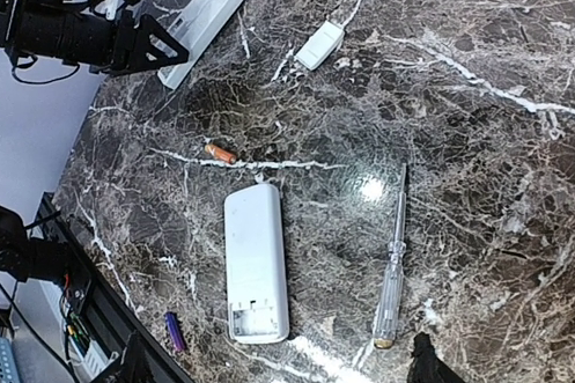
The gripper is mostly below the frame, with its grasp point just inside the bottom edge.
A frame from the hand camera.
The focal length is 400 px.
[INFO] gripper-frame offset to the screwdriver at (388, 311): right 0.08 m, down 0.10 m, forward 0.12 m
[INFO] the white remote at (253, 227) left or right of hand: left
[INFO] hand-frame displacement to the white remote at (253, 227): left 0.02 m, down 0.09 m, forward 0.21 m
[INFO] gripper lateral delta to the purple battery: left 0.10 m
